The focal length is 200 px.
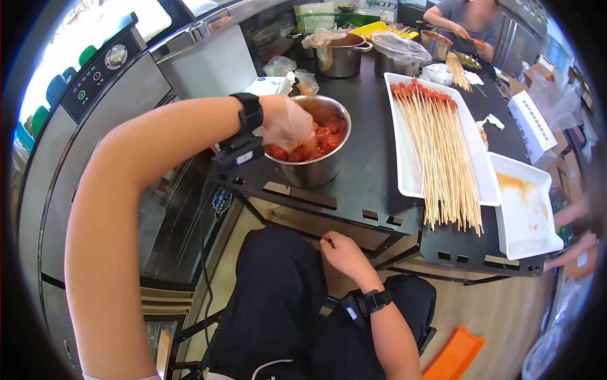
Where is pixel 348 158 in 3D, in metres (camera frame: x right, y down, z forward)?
(0.086, -0.067, 0.403)

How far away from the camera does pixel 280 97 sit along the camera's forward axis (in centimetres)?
22.6

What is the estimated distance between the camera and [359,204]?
34.8 cm

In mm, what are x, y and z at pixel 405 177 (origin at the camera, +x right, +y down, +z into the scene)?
(194, -26, 352)

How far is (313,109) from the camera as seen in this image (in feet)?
1.171

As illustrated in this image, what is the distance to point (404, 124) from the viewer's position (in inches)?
15.90

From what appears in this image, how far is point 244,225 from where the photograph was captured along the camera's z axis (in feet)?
2.618

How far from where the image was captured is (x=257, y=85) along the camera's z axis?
1.550ft

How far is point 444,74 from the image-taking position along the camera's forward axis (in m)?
0.434

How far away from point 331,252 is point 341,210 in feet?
0.256

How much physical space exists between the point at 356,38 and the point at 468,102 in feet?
1.447

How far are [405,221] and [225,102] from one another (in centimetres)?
33.9

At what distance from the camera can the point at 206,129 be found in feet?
0.569

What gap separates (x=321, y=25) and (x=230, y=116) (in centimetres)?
62.1

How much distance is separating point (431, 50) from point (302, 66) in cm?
57.9

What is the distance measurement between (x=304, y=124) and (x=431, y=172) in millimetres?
258

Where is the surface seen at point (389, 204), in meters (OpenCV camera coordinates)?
(0.153, 0.026, 0.340)

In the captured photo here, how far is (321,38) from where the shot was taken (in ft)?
1.389
